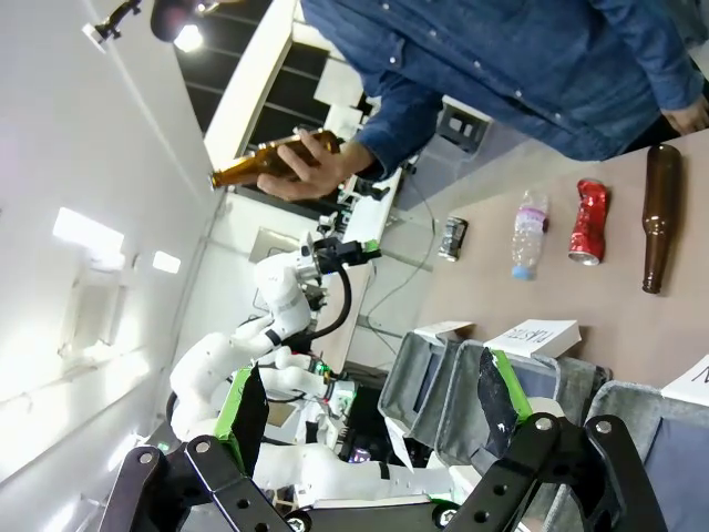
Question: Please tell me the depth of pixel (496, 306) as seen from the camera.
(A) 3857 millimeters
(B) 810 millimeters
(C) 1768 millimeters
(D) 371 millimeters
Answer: (B)

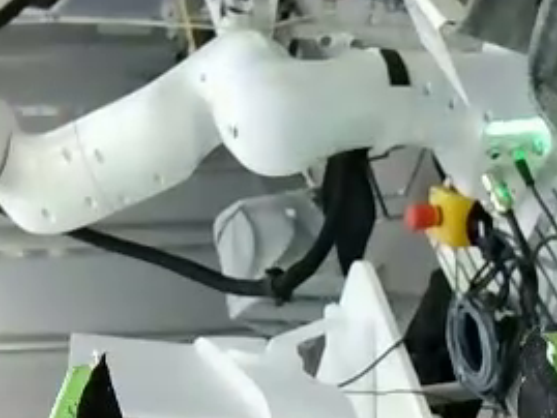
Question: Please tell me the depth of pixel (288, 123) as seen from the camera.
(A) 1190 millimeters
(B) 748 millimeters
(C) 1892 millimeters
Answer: (B)

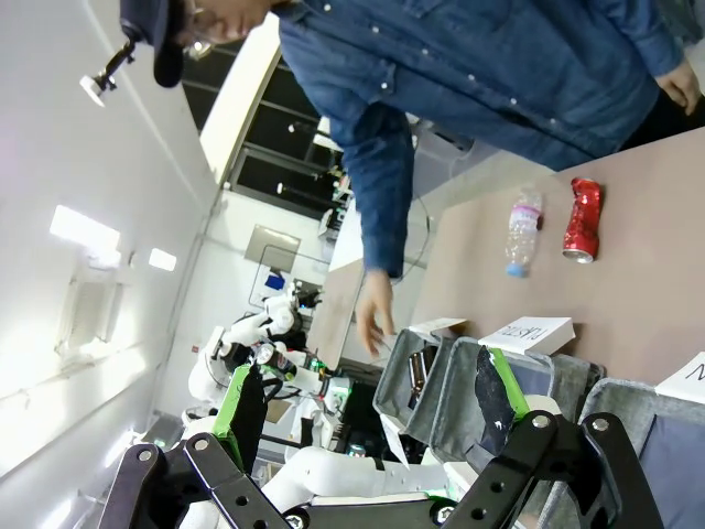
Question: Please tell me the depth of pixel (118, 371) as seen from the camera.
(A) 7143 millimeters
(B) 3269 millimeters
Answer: (B)

